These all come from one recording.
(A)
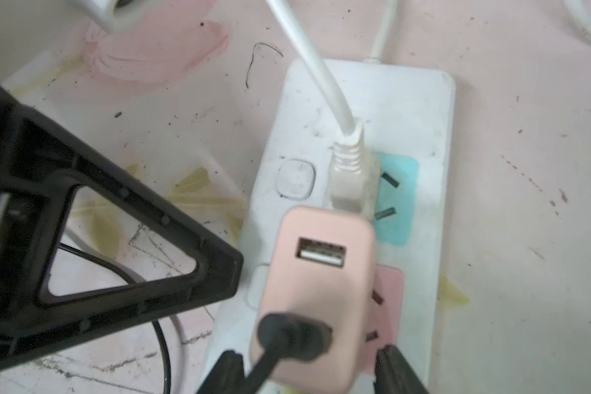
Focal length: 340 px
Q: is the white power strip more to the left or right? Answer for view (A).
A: right
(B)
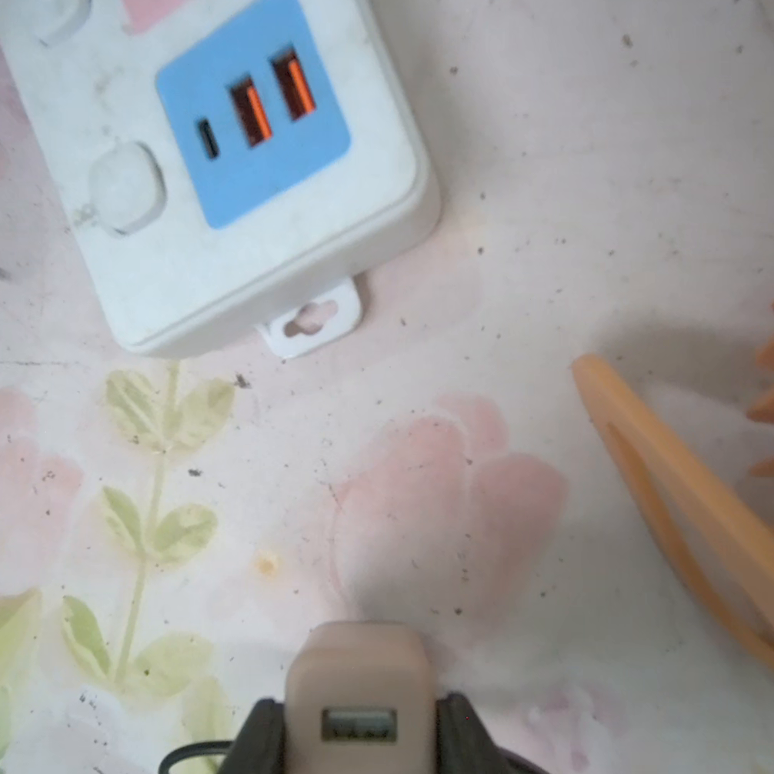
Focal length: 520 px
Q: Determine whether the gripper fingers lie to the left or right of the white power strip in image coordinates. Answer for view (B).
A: right
